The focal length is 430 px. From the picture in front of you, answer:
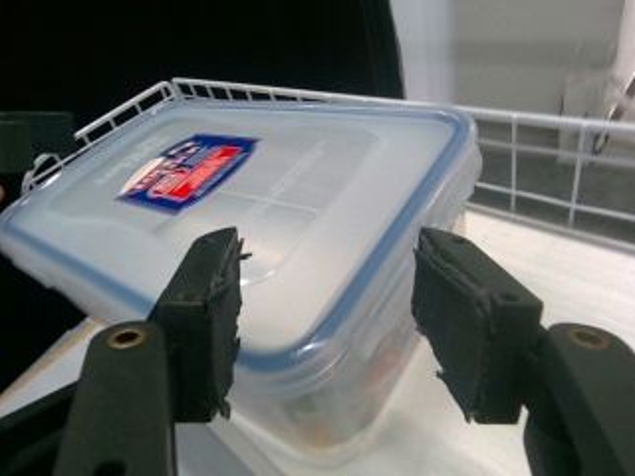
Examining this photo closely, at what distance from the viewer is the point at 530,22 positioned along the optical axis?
1.432 metres

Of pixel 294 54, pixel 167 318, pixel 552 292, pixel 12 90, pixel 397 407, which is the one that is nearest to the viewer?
pixel 167 318

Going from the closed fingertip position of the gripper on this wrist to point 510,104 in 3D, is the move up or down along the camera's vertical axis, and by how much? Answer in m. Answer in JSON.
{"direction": "up", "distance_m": 0.505}

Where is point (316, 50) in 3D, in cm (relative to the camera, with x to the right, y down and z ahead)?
(-0.5, -65.7, 151.0)

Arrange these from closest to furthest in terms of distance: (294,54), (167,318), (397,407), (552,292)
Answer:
(167,318)
(397,407)
(552,292)
(294,54)

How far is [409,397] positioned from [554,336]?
0.987ft

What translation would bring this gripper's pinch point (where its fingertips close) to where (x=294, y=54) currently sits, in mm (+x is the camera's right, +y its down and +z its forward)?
(-79, -623, 1332)

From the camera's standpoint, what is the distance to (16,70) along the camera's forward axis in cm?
92.0

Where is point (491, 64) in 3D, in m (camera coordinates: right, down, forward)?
(0.630, -0.633, 1.604)

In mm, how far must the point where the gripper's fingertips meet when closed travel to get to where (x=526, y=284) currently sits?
362

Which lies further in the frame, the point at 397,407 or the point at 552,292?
the point at 552,292

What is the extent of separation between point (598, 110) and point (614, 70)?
12.2cm

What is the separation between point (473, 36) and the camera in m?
1.591

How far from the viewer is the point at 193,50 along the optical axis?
1218 mm

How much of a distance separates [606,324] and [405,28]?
1663 mm

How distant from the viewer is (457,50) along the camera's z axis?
5.464 feet

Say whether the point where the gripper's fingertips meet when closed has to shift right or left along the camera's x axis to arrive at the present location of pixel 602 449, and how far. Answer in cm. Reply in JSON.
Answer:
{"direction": "right", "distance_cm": 3.2}

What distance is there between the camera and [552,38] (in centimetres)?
141.9

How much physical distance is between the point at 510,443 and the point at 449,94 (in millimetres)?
1713

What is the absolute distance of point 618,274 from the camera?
0.402 meters

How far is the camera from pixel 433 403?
0.340m

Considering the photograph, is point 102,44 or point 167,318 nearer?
point 167,318

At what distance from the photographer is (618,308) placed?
377mm

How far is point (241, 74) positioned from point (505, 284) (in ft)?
4.618

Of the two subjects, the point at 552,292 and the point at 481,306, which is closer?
the point at 481,306

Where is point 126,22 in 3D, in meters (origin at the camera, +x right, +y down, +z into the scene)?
(-0.487, -0.549, 1.064)

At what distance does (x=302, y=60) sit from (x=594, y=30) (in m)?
0.888
